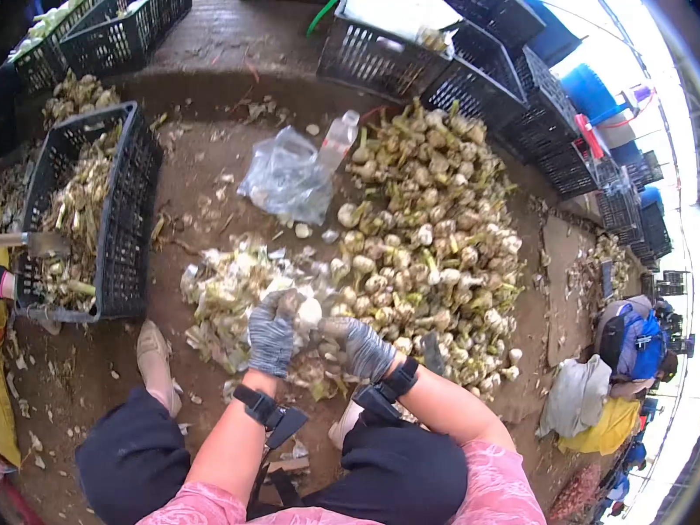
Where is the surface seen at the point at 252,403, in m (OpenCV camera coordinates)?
(-0.117, 0.170, 0.279)

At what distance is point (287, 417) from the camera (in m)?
0.303

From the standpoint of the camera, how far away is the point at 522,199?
3.124 feet

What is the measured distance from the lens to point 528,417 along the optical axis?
849 mm

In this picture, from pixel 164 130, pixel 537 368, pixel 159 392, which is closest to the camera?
pixel 159 392

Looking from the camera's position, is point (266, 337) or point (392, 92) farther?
point (392, 92)

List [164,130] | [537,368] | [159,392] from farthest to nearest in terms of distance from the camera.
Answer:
[537,368]
[164,130]
[159,392]

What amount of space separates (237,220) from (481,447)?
25.68 inches

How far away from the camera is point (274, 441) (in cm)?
28.8

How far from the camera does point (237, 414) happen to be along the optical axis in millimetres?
262

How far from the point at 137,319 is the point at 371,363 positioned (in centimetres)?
52.4

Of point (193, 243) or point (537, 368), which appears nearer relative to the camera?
point (193, 243)

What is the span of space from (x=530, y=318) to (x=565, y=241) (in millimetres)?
540

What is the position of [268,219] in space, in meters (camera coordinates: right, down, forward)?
(-0.195, -0.104, 0.622)

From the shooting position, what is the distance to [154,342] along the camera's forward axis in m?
0.446

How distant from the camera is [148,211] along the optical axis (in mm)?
496

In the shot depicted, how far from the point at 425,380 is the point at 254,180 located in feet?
1.805

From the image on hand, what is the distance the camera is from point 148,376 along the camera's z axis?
1.342 feet

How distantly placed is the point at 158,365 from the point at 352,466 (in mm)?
437

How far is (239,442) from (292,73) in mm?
799

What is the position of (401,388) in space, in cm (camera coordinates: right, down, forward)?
(7.4, 17.5, 34.3)

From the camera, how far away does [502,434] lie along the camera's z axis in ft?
0.891

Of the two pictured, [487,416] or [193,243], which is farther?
[193,243]
